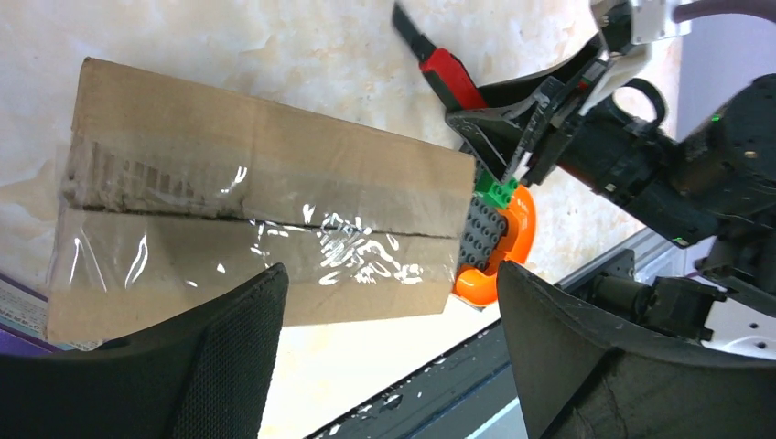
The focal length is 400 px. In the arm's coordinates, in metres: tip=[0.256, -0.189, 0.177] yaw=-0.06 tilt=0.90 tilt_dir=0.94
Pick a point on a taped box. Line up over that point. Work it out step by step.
Taped box: at (224, 183)
Spot straight below the gripper: (348, 252)
Error right in the image ≈ -0.051 m
Error up in the image ≈ 0.033 m
Image right, in the arm's axes = (cos(yaw), sin(yaw)) = (cos(-0.06), sin(-0.06)) = (0.998, -0.060)
Image up, in the arm's axes = (-sin(yaw), cos(yaw)) = (0.060, 0.998)
Move = error right × image right + error up × image up = -0.051 × (0.998, -0.060) + 0.033 × (0.060, 0.998) = (-0.049, 0.036) m
New position = tip + move = (0.256, -0.189) + (-0.049, 0.036) = (0.207, -0.153) m
Length of the move = √((-0.049)² + 0.036²) = 0.061 m
Lined up before the move (within 0.02 m)? 0.061 ≥ 0.02, so no
